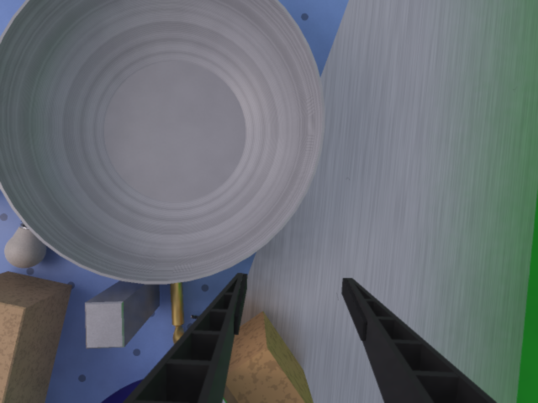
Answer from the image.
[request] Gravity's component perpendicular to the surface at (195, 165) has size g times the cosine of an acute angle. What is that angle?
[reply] 0°
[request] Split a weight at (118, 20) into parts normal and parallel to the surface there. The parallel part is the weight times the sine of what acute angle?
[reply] 42°
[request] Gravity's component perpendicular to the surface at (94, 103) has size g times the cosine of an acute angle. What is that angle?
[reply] 27°
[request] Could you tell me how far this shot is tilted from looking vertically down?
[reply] 3°
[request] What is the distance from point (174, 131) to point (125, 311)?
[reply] 13 cm
